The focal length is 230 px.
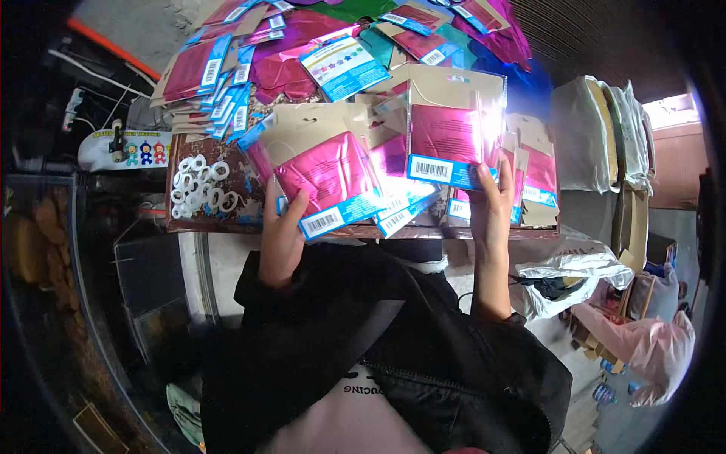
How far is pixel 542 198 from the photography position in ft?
1.215

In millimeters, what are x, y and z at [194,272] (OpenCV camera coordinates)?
(-865, 246, 1001)

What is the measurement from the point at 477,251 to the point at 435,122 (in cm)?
18.5

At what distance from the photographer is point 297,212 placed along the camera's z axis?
27.6 cm

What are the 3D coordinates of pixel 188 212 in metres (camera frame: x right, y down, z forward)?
(-0.346, -0.027, 0.386)

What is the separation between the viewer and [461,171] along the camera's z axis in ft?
0.848

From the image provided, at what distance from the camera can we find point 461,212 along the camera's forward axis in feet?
1.270

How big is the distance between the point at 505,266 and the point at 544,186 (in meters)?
0.243

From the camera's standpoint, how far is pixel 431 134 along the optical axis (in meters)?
0.249

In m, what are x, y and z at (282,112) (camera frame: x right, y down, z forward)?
(-0.097, -0.145, 0.262)

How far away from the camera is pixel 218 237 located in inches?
44.16

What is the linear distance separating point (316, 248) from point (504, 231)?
397 millimetres

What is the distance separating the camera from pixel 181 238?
36.47 inches

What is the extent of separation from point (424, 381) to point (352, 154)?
10.05 inches

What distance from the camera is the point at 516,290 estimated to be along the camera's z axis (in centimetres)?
64.5

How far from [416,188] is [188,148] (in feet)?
1.544

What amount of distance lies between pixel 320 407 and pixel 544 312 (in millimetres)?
747

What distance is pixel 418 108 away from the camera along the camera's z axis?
0.797 ft
